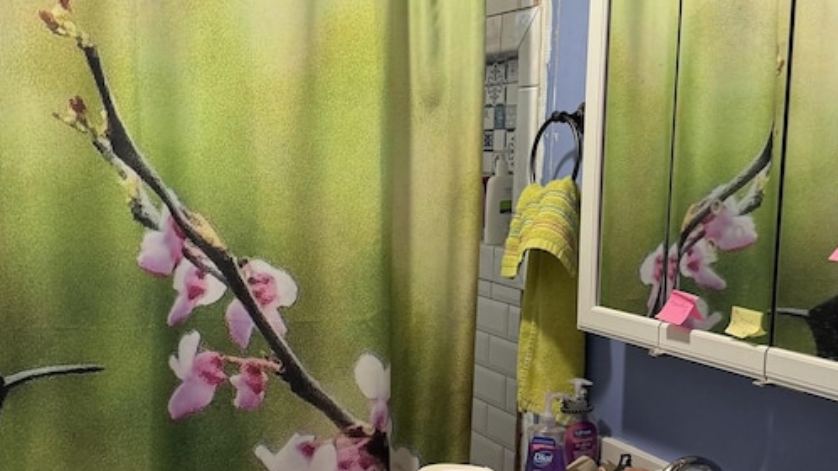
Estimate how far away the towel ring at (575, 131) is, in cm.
183.6
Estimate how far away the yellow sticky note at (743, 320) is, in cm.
141.9
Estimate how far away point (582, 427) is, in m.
1.760
